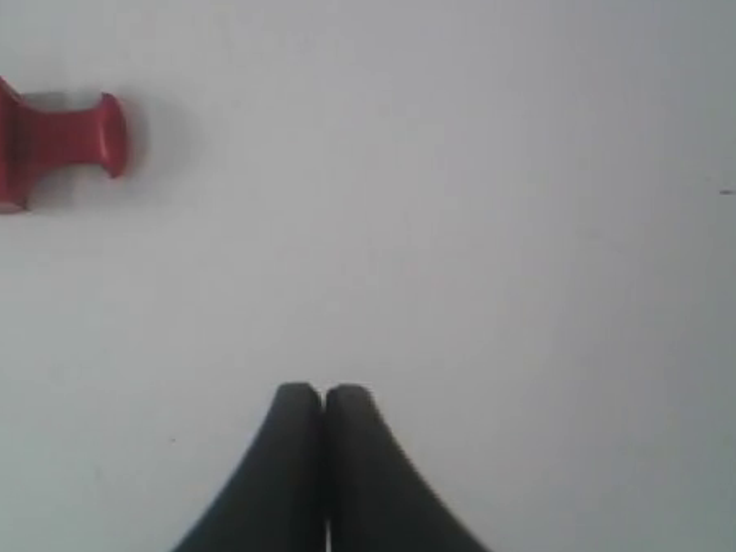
Input: How far back from the lens is pixel <36, 315>?
a. 277 mm
b. 128 mm
c. 59 mm
d. 27 mm
Output: a
Input: Estimate the true distance between the red stamp seen at <27, 144> and pixel <353, 303>.
a. 194 mm
b. 124 mm
c. 304 mm
d. 476 mm
Output: b
Input: Check whether the distance from the camera to the red stamp seen at <27, 144> exceeds 100 mm.
a. No
b. Yes
Output: b
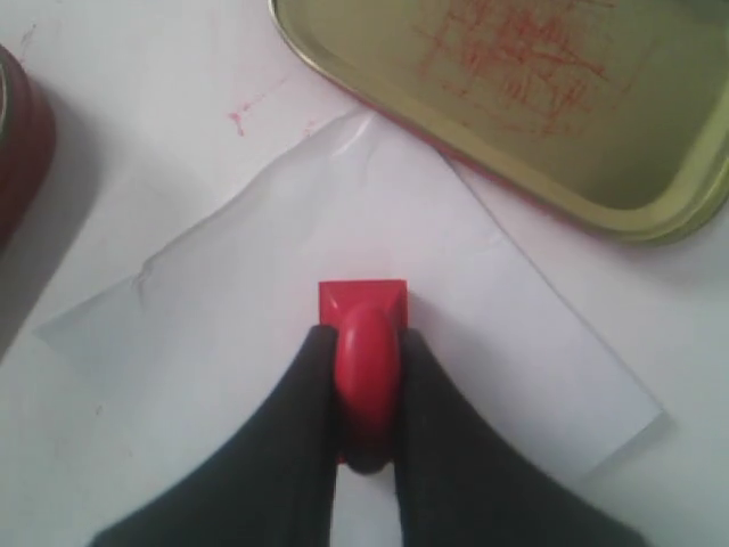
Input: How far back from the lens is pixel <512, 218>?
a. 206 mm
b. 145 mm
c. 293 mm
Output: b
Input: Estimate the true distance between pixel <416, 342> and pixel <205, 340>.
a. 60 mm
b. 88 mm
Output: a
Input: Check whether the distance from the camera to pixel <417, 441> exceeds 100 mm.
a. No
b. Yes
Output: a
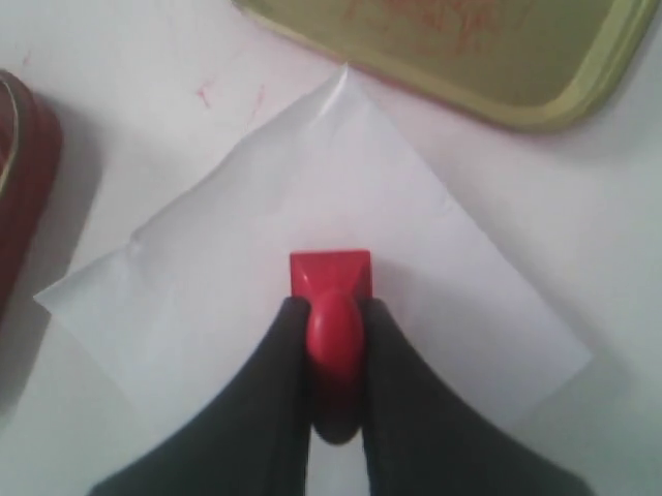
Input: How far back from the lens is pixel <597, 202>?
a. 59 mm
b. 172 mm
c. 101 mm
d. 35 mm
Output: b
Input: Estimate the true distance between the white paper seen at <228, 248> and the open lid seen at <497, 52>.
a. 59 mm
b. 16 mm
c. 31 mm
d. 115 mm
Output: d
Input: Check whether the distance from the camera to the open lid seen at <497, 52> exceeds 77 mm.
a. No
b. Yes
Output: b
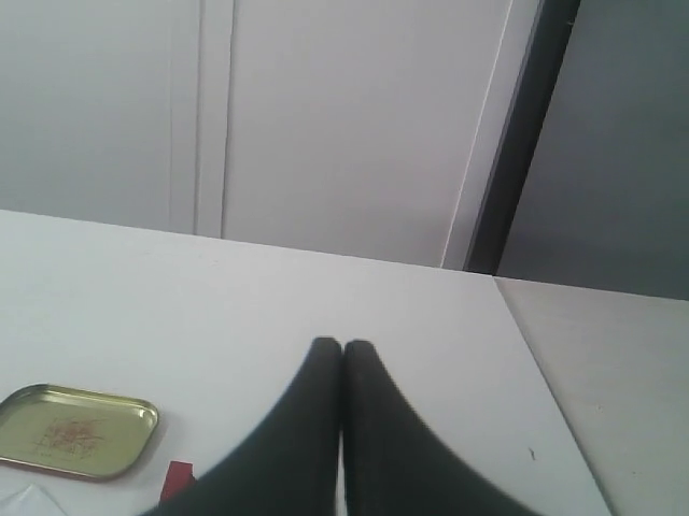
Input: How far back from the lens is the gold lid seen at <74, 430>?
a. 476 mm
b. 707 mm
Output: a
Input: Estimate the true distance between pixel <22, 271> and the gold lid seen at <74, 430>.
a. 624 mm
b. 315 mm
c. 159 mm
Output: b
Input: Check whether the distance from the camera to pixel <534, 162> exceeds 400 mm.
a. No
b. Yes
Output: b
